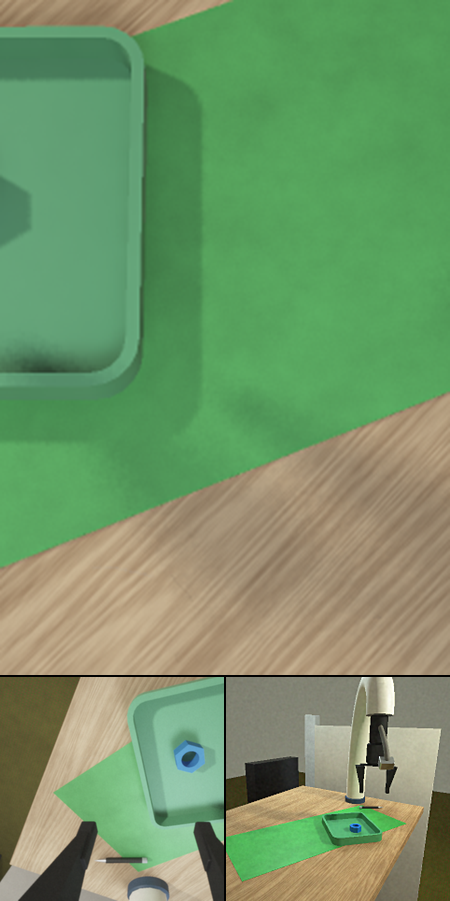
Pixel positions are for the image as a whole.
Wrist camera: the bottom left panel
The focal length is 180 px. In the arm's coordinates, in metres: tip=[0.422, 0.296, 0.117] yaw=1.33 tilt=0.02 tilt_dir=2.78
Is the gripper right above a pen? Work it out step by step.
Pen: pixel (123, 860)
Going straight down, the gripper lands at: (144, 759)
Offset right in the image ≈ -0.039 m
Offset up in the image ≈ -0.198 m
Image right, in the arm's axes = (cos(yaw), sin(yaw)) = (cos(1.33), sin(1.33)) = (0.238, 0.971)
Image up, in the arm's axes = (-sin(yaw), cos(yaw)) = (-0.971, 0.238)
Move = offset right × image right + offset up × image up = -0.039 × (0.238, 0.971) + (-0.198) × (-0.971, 0.238) = (0.183, -0.085) m
Target = tip + move = (0.422, 0.296) + (0.183, -0.085) = (0.605, 0.211) m
Distance to move = √(0.183² + (-0.085)²) = 0.202 m
Lined up (within 0.02 m)? 0.202 ≥ 0.02, so no
